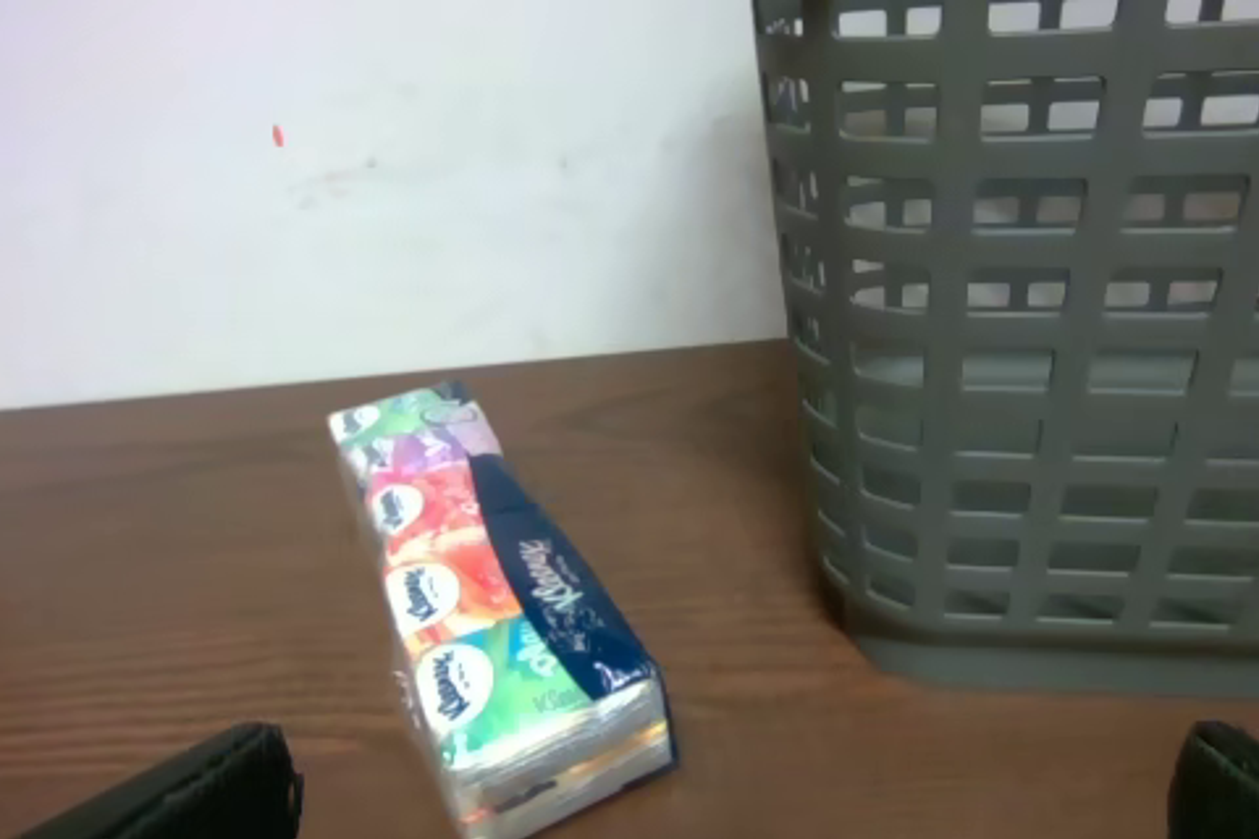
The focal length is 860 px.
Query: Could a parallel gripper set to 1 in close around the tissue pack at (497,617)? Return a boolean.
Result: false
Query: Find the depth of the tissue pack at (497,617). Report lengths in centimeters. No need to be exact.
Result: Estimated at 29 cm.
